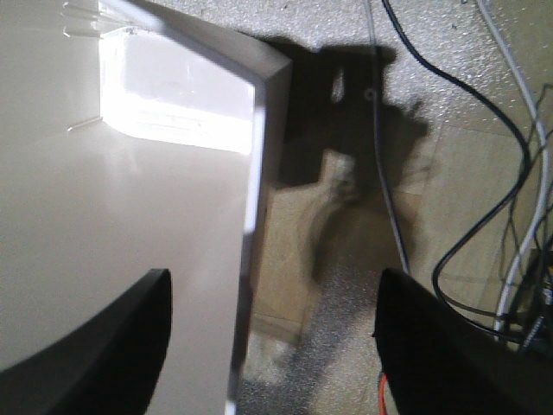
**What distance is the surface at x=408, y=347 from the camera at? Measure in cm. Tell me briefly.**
Its depth is about 9.8 cm.

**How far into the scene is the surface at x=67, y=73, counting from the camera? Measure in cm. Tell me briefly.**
Looks like 49.7 cm.

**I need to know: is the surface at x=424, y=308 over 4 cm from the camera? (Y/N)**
Y

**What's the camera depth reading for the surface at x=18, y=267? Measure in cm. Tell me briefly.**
It's about 29.2 cm away.

